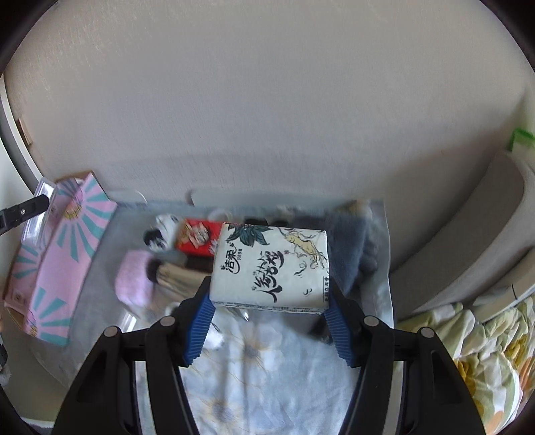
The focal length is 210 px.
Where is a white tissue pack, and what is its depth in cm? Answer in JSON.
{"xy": [264, 268], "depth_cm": 10.3}
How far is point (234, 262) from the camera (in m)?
0.10
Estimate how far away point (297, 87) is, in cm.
17.6
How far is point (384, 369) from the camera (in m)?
0.05
